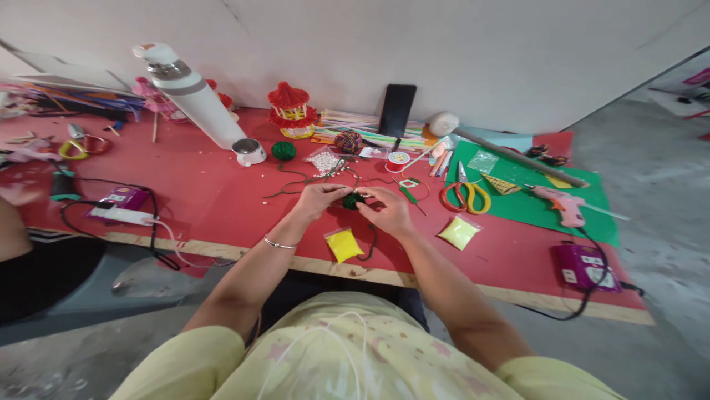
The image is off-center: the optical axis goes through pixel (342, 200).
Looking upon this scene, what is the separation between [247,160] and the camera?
44.8 centimetres

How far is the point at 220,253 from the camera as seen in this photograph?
1.157ft

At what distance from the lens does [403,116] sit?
0.477 metres

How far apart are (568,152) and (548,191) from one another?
0.228 m

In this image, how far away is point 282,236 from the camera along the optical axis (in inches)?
12.06

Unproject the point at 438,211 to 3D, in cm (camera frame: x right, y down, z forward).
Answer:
(22.1, 3.3, 40.1)

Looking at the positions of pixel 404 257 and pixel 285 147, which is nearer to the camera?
pixel 404 257

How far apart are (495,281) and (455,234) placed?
132 mm

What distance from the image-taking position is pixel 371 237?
36.6cm

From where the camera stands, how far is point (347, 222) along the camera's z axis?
0.382 m

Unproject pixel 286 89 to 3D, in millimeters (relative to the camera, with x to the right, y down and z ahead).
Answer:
(-125, -326, 385)

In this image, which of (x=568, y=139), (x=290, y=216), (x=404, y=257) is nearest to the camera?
(x=290, y=216)

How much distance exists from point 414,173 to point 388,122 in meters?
0.205

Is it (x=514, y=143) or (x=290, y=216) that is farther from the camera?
(x=514, y=143)

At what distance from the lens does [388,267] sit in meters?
0.341

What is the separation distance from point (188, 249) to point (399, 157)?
0.532 metres

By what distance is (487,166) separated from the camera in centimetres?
46.5

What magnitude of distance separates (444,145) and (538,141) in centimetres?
30.5

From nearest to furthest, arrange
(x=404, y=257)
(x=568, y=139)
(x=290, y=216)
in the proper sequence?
(x=290, y=216) → (x=404, y=257) → (x=568, y=139)

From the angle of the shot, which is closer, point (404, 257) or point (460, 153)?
point (404, 257)

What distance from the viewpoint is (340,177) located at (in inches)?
17.44

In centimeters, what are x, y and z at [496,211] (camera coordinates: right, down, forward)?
(35.2, 3.2, 40.1)

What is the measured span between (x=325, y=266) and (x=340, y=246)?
58 mm
